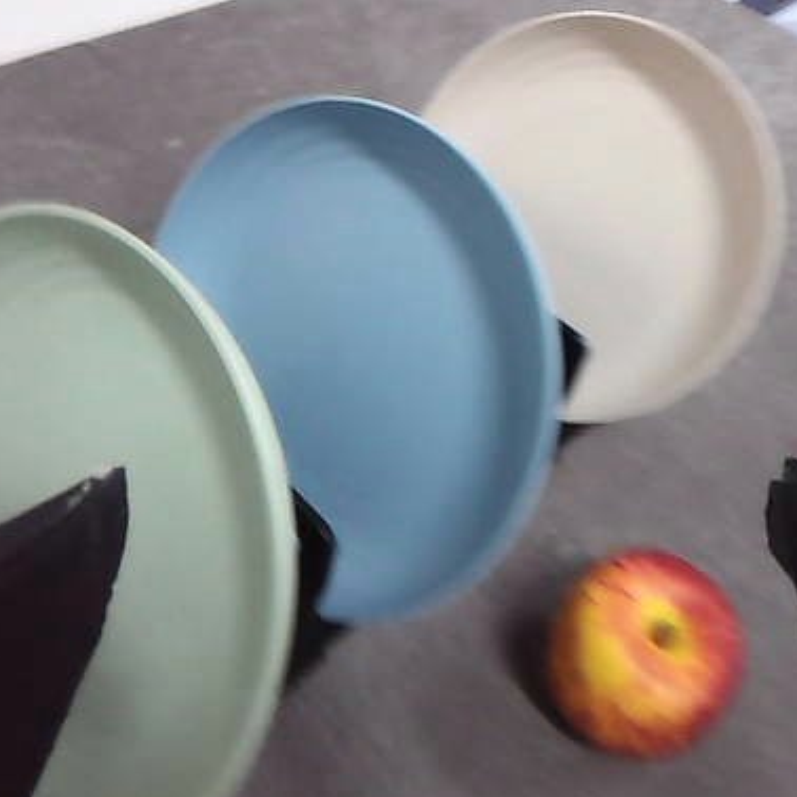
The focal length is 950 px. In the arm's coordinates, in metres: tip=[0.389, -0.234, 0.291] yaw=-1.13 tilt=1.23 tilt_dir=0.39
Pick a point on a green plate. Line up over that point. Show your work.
Green plate: at (47, 355)
Spot straight below the gripper: below the picture
Gap right in the picture ~ -0.124 m
Gap up in the picture ~ 0.164 m
Picture right, in the arm's axes = (cos(yaw), sin(yaw)) = (cos(-1.13), sin(-1.13)) = (0.427, -0.904)
Picture up, in the arm's axes = (-sin(yaw), cos(yaw)) = (0.904, 0.427)
Move = gap right * picture right + gap up * picture up = -0.124 * (0.427, -0.904) + 0.164 * (0.904, 0.427) = (0.095, 0.182) m
Target = tip + move = (0.389, -0.234) + (0.095, 0.182) = (0.484, -0.052) m
Length of the move = sqrt(0.095**2 + 0.182**2) = 0.205 m
Lined up before the move (within 0.02 m)? 0.205 >= 0.02, so no
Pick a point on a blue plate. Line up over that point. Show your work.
Blue plate: at (365, 264)
Spot straight below the gripper: below the picture
Gap right in the picture ~ -0.015 m
Gap up in the picture ~ 0.227 m
Picture right, in the arm's axes = (cos(yaw), sin(yaw)) = (cos(-1.13), sin(-1.13)) = (0.427, -0.904)
Picture up, in the arm's axes = (-sin(yaw), cos(yaw)) = (0.904, 0.427)
Move = gap right * picture right + gap up * picture up = -0.015 * (0.427, -0.904) + 0.227 * (0.904, 0.427) = (0.199, 0.110) m
Target = tip + move = (0.389, -0.234) + (0.199, 0.110) = (0.588, -0.124) m
Length of the move = sqrt(0.199**2 + 0.110**2) = 0.227 m
Lined up before the move (within 0.02 m)? 0.227 >= 0.02, so no
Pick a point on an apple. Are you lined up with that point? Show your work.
Apple: at (646, 633)
Spot straight below the gripper: below the picture
Gap right in the picture ~ 0.104 m
Gap up in the picture ~ 0.109 m
Picture right, in the arm's axes = (cos(yaw), sin(yaw)) = (cos(-1.13), sin(-1.13)) = (0.427, -0.904)
Picture up, in the arm's axes = (-sin(yaw), cos(yaw)) = (0.904, 0.427)
Move = gap right * picture right + gap up * picture up = 0.104 * (0.427, -0.904) + 0.109 * (0.904, 0.427) = (0.143, -0.047) m
Target = tip + move = (0.389, -0.234) + (0.143, -0.047) = (0.532, -0.281) m
Length of the move = sqrt(0.143**2 + (-0.047)**2) = 0.151 m
Lined up (within 0.02 m)? 0.151 >= 0.02, so no
